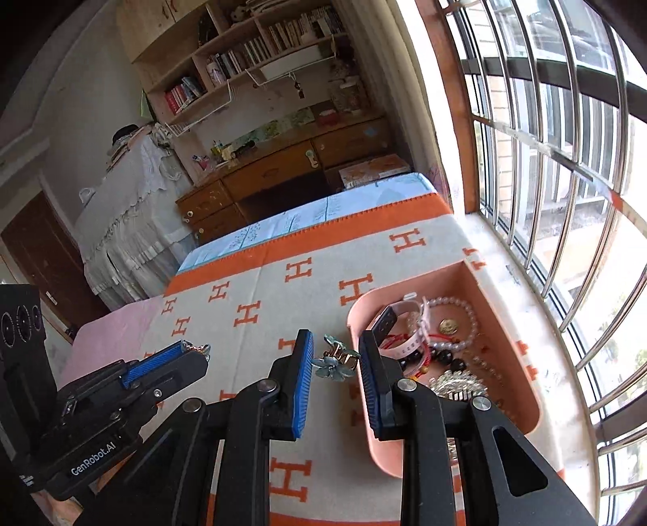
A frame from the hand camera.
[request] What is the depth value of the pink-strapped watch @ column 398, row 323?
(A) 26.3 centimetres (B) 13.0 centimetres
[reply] (A) 26.3 centimetres
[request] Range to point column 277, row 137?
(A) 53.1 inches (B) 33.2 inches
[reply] (A) 53.1 inches
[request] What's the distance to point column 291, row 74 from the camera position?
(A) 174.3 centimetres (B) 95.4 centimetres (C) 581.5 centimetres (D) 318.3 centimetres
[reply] (B) 95.4 centimetres
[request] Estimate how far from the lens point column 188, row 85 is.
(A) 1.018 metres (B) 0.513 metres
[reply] (A) 1.018 metres
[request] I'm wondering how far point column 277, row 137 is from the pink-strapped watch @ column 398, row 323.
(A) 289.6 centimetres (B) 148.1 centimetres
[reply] (B) 148.1 centimetres
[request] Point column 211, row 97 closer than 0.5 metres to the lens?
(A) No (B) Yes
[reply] (A) No
